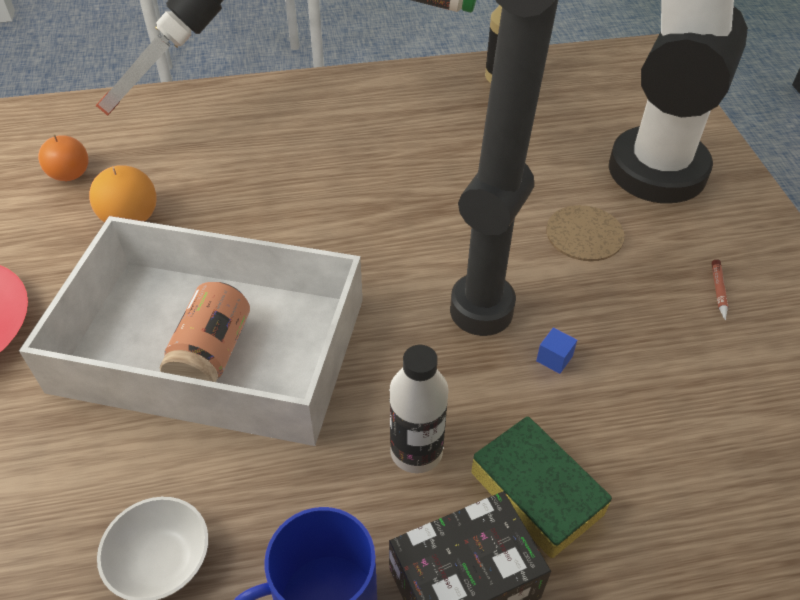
How far away does the bottle near (418, 411) sit from the point where this was shot? Roughly 69.4 cm.
Is the box near (470, 556) out past 40 cm from the camera? Yes.
Camera-wise, the bowl near (152, 549) or the pen near (720, 287), which is closer? The bowl.
distance the spot at (121, 495) and the bowl near (152, 549) Roughly 7.0 cm.
